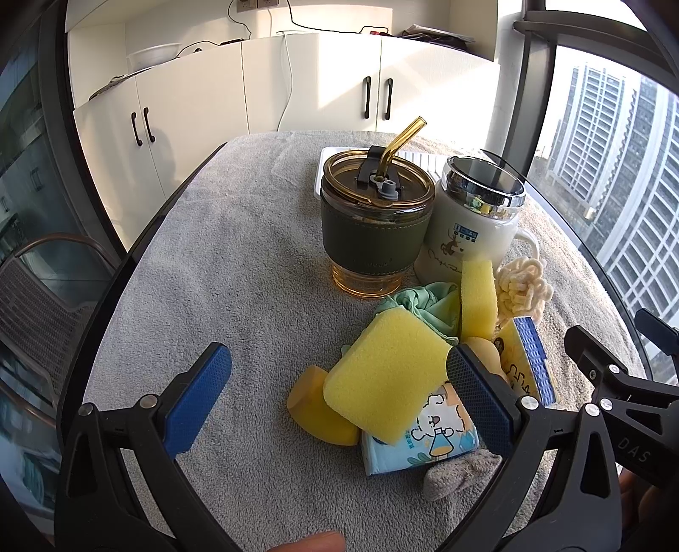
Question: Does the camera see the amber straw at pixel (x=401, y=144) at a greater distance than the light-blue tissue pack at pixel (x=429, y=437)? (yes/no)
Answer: Yes.

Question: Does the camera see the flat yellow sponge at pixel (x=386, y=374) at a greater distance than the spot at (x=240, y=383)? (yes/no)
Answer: No.

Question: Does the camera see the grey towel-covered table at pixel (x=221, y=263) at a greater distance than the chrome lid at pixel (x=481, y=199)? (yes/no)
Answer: Yes.

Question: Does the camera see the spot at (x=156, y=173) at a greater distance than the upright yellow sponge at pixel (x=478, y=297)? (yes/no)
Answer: Yes.

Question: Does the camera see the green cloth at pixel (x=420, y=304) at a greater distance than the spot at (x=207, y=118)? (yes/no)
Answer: No.

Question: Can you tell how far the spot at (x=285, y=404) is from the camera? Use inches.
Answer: 6.5

